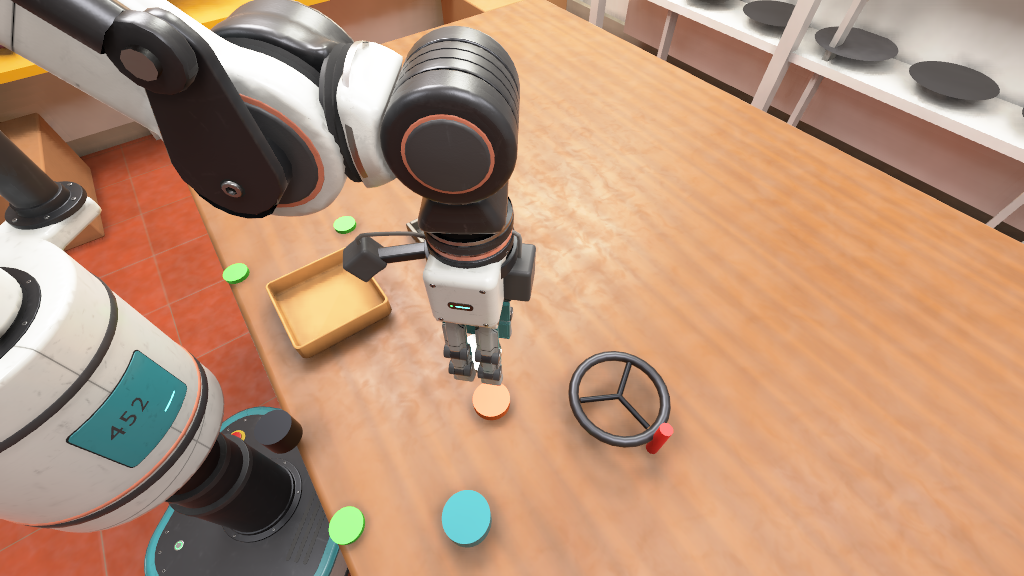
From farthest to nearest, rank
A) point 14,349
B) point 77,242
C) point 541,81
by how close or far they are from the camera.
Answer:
point 77,242 > point 541,81 > point 14,349

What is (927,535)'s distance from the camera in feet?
1.688

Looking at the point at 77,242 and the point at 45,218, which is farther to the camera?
the point at 77,242

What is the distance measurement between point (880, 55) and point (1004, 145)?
535mm

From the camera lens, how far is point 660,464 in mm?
566

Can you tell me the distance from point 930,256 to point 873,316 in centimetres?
20.5

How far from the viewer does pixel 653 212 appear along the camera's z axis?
84.8 centimetres

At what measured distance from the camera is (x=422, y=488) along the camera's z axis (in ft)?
1.807

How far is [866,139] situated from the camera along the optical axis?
2010mm

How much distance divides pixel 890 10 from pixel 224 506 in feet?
8.959

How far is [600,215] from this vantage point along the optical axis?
844 millimetres

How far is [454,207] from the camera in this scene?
255 mm

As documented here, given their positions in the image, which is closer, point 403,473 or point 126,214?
point 403,473

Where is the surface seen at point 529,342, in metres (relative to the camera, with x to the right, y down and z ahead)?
(0.027, 0.084, 0.676)

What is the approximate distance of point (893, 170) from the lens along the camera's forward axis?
2143mm

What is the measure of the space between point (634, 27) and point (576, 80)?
6.589 ft

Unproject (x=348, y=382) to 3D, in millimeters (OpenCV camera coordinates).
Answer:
(-238, 138, 639)

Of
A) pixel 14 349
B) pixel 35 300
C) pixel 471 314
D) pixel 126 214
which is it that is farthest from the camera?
pixel 126 214

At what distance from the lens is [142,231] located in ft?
6.501

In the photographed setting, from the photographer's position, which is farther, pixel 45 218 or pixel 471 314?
pixel 45 218

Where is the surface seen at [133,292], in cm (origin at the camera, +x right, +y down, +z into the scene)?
(-153.1, 1.8, 177.2)

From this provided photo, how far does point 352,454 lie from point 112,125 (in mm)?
2792

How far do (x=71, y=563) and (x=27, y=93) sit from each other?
215.1 centimetres
